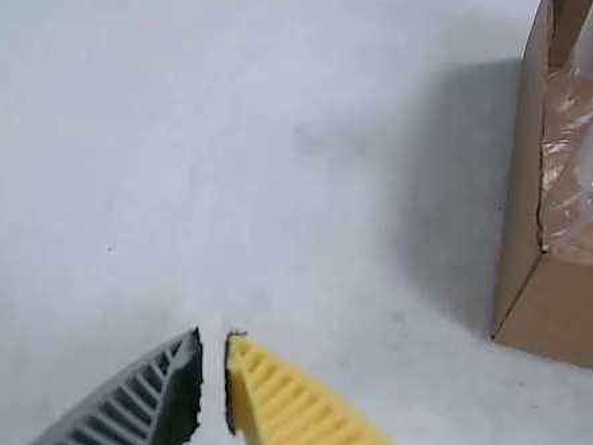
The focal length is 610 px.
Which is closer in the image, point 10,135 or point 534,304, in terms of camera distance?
point 534,304

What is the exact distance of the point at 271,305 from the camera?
20.0 centimetres

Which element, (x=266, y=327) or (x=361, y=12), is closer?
(x=266, y=327)

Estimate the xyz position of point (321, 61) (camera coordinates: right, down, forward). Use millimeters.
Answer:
(11, -71, 270)

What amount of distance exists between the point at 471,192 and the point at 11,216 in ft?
0.556

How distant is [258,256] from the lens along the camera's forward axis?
21.1cm

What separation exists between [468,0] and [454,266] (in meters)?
0.150

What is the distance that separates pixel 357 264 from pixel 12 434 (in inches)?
4.74

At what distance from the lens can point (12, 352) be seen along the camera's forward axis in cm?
18.7

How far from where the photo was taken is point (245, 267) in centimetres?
20.8

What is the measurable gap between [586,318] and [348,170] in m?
0.098

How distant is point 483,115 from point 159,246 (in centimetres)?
14.0

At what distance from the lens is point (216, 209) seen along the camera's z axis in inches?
8.74

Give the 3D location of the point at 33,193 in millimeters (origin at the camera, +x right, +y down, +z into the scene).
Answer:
(-100, -11, 223)

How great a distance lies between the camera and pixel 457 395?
7.29 inches

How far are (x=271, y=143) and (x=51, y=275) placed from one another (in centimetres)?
9.7

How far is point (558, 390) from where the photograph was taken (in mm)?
187

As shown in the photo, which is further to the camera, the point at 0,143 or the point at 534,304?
the point at 0,143

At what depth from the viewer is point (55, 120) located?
0.245 meters

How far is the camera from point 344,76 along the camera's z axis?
264mm

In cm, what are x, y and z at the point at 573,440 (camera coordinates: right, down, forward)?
(7.8, 6.2, 17.9)
